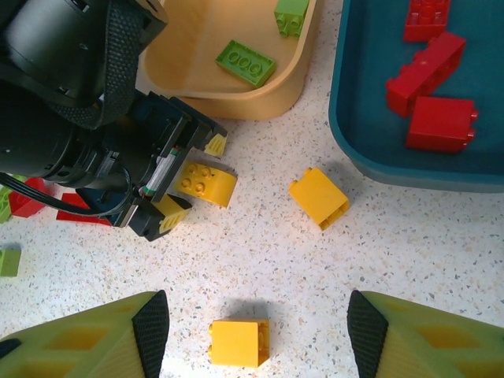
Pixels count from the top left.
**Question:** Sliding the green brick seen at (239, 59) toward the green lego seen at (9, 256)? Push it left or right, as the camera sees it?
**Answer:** left

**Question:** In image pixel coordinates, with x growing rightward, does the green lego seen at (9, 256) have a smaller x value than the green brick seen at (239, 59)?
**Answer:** yes

